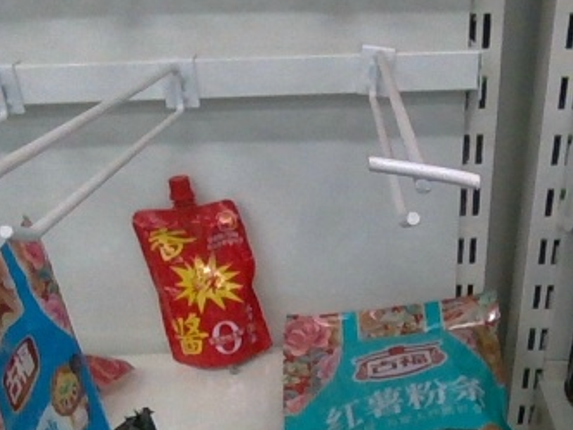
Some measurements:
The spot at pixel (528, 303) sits 64.5 cm from the camera.
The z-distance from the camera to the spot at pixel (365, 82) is 53.5 cm.
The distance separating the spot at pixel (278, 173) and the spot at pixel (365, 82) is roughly 11.4 cm.
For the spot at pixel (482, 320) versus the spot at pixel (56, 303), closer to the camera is the spot at pixel (56, 303).
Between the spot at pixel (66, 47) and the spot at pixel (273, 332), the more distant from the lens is the spot at pixel (273, 332).
